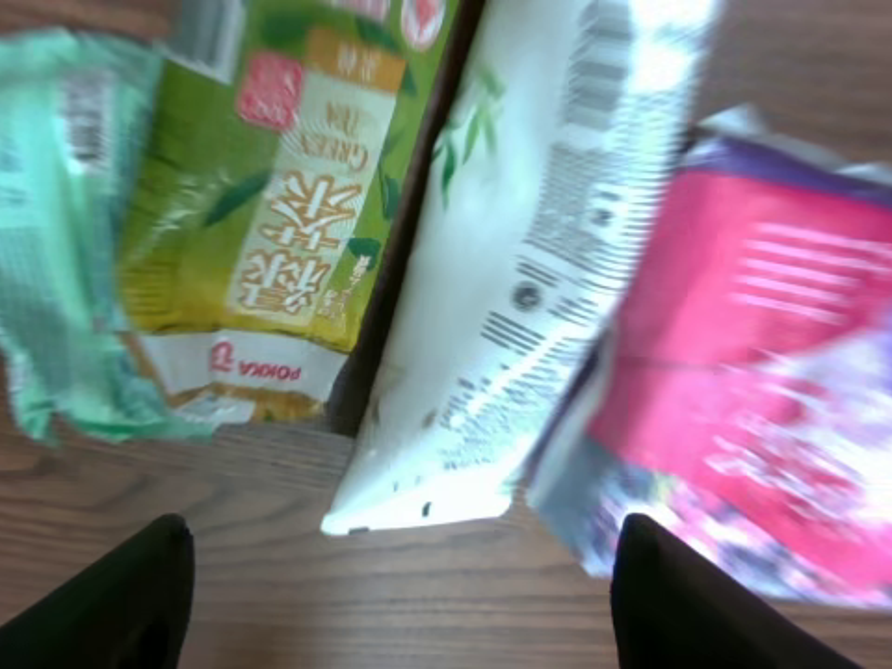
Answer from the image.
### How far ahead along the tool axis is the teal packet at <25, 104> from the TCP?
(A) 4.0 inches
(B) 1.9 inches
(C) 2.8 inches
(A) 4.0 inches

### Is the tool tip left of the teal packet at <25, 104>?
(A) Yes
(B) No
(B) No

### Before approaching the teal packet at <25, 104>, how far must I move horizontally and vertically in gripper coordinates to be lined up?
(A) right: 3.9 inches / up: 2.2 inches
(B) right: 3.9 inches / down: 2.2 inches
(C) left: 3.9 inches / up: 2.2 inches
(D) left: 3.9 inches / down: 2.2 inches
(C) left: 3.9 inches / up: 2.2 inches

